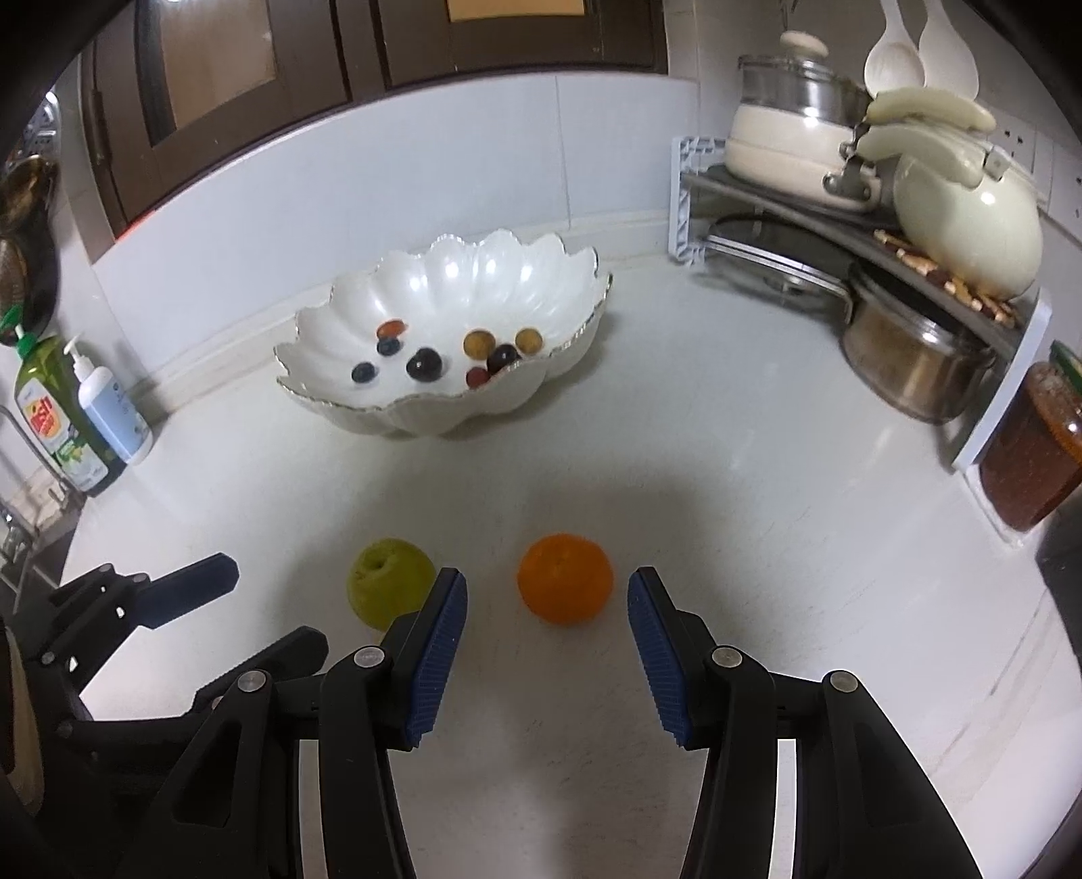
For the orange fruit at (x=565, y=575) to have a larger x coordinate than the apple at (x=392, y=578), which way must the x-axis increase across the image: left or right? Right.
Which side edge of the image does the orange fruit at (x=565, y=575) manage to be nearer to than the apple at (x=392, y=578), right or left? Right.
